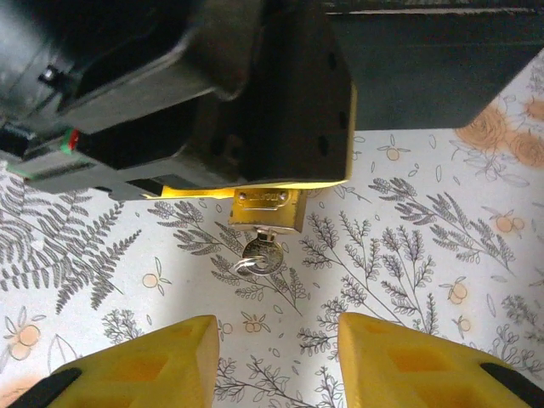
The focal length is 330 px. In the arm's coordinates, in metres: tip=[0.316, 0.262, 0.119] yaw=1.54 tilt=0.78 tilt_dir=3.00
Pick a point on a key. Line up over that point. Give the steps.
Key: at (262, 256)
Going straight down, the gripper lands at: (258, 325)
Offset right in the image: about -0.003 m
Offset up in the image: about 0.026 m
Image right, in the arm's axes = (cos(yaw), sin(yaw)) = (cos(1.54), sin(1.54)) = (0.031, 1.000)
Image up, in the arm's axes = (-sin(yaw), cos(yaw)) = (-1.000, 0.031)
Move = offset right * image right + offset up * image up = -0.003 * (0.031, 1.000) + 0.026 * (-1.000, 0.031) = (-0.026, -0.002) m
Target = tip + move = (0.316, 0.262) + (-0.026, -0.002) = (0.290, 0.260) m
Distance to move = sqrt((-0.026)^2 + (-0.002)^2) = 0.026 m
Lined up before the move (within 0.02 m)? 0.026 >= 0.02, so no
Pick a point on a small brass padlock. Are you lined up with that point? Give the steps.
Small brass padlock: at (265, 208)
Going straight down, the gripper lands at: (258, 325)
Offset right in the image: about -0.002 m
Offset up in the image: about 0.041 m
Image right, in the arm's axes = (cos(yaw), sin(yaw)) = (cos(1.54), sin(1.54)) = (0.031, 1.000)
Image up, in the arm's axes = (-sin(yaw), cos(yaw)) = (-1.000, 0.031)
Move = offset right * image right + offset up * image up = -0.002 * (0.031, 1.000) + 0.041 * (-1.000, 0.031) = (-0.041, -0.001) m
Target = tip + move = (0.316, 0.262) + (-0.041, -0.001) = (0.275, 0.261) m
Distance to move = sqrt((-0.041)^2 + (-0.001)^2) = 0.041 m
Lined up (within 0.02 m)? 0.041 >= 0.02, so no
